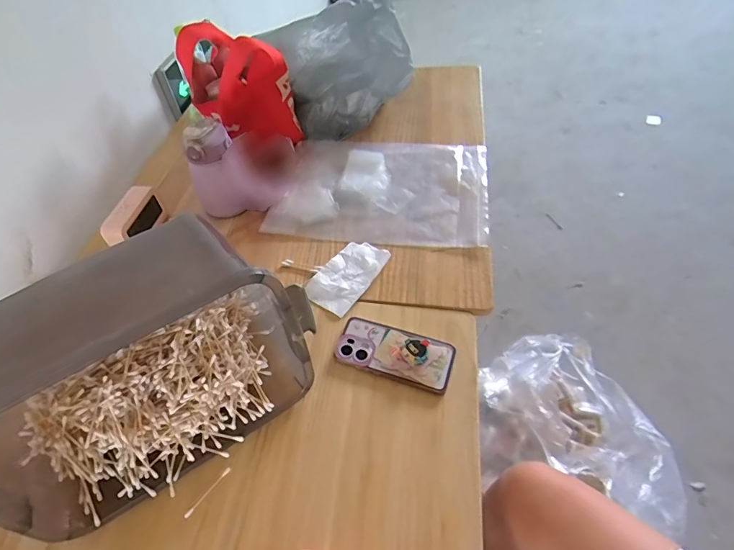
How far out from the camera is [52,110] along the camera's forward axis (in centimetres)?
75.3

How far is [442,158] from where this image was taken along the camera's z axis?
90.9 cm

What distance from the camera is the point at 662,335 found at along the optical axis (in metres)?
1.232

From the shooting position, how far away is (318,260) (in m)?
0.752

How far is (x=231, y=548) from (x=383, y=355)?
307mm

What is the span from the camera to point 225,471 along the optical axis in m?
0.530

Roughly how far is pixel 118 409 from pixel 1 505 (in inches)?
5.61

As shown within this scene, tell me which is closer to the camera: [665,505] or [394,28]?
[665,505]

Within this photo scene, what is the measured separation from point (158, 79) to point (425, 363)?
39.87 inches

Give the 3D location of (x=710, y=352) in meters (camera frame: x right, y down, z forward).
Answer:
(0.875, 0.200, 1.209)

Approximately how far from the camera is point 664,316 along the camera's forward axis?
1.261 metres

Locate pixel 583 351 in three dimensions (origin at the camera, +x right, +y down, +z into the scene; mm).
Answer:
(533, 192, 1137)

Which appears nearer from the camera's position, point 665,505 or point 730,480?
point 665,505

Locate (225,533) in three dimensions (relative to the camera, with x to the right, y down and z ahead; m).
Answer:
(-0.169, 0.309, 0.494)

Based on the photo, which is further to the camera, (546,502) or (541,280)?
(541,280)

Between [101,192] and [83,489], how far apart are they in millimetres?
642

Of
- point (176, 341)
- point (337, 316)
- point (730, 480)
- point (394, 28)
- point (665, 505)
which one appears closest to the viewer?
point (176, 341)

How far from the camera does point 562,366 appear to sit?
3.834ft

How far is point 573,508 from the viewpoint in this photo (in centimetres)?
49.7

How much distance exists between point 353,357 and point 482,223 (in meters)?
0.351

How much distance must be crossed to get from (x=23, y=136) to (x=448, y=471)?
0.872m

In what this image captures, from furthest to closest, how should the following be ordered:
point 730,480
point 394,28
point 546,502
point 730,480
point 394,28
point 546,502

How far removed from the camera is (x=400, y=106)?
109.7cm
